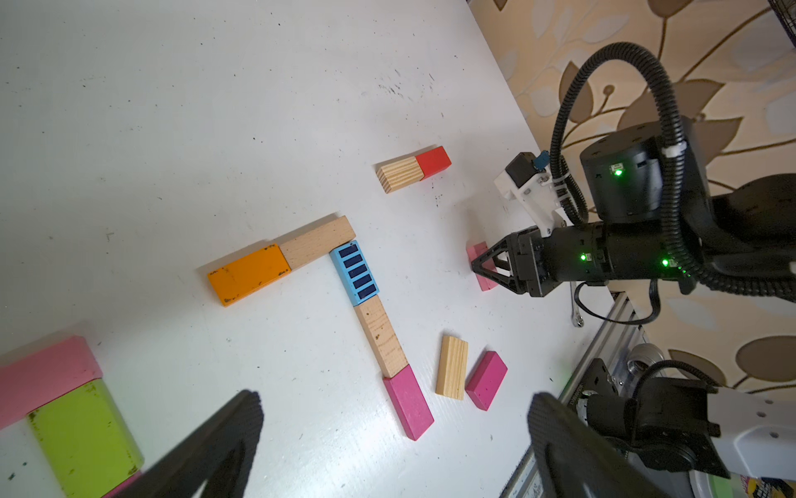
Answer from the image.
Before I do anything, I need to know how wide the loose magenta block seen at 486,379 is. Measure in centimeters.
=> It's about 3.9 centimeters across.
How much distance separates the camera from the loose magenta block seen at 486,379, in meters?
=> 0.329 meters or so.
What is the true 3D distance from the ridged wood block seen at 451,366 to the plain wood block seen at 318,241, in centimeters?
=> Approximately 19.8 centimeters.
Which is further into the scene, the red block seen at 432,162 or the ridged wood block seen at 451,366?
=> The red block lies farther out.
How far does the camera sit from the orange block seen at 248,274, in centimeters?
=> Estimated at 23.2 centimeters.
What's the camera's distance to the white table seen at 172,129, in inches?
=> I'd say 9.7 inches.
